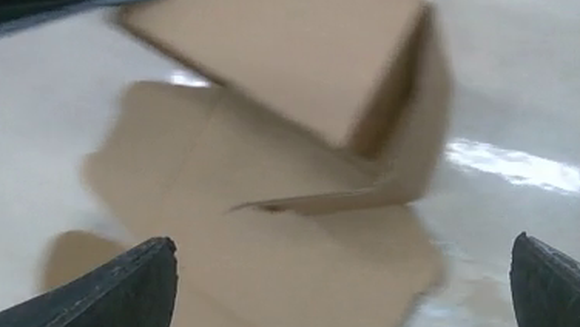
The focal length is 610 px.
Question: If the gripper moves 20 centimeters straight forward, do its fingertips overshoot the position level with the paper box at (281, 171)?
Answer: Yes

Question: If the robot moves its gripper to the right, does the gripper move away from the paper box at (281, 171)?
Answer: Yes

